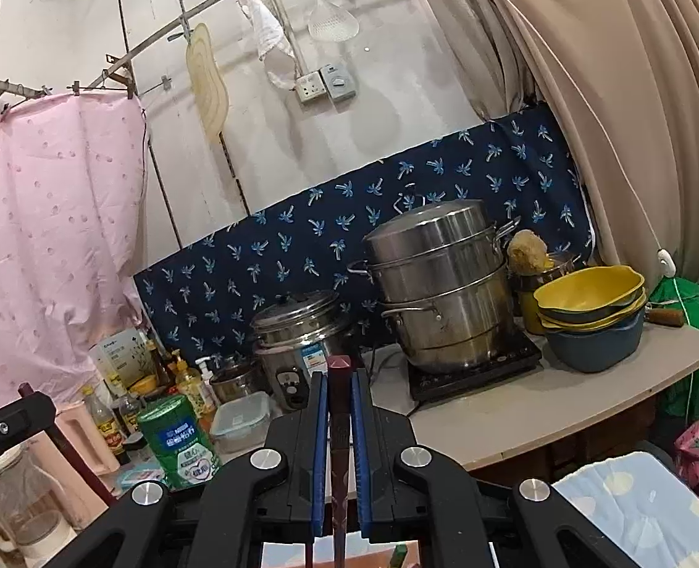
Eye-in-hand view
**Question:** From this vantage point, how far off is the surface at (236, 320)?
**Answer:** 1.204 m

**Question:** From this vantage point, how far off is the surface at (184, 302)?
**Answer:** 1.202 m

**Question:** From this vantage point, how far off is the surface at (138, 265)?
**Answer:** 1.236 m

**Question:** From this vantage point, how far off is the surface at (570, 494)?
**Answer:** 0.395 m

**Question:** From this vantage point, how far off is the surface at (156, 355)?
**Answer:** 1.058 m

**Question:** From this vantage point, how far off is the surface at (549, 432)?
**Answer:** 0.513 m

